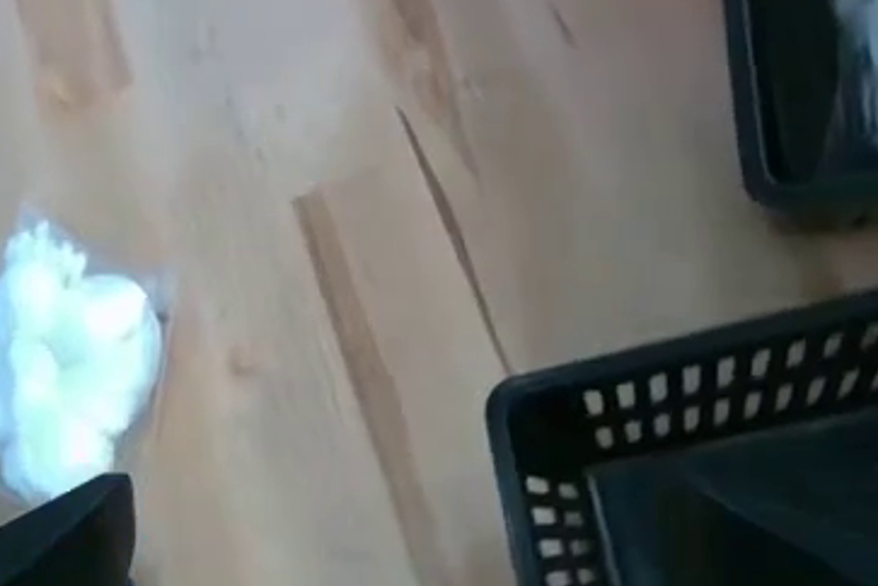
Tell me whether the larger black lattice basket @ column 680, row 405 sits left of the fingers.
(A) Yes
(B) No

(B)

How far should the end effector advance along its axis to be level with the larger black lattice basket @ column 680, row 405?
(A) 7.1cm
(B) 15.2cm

(A)

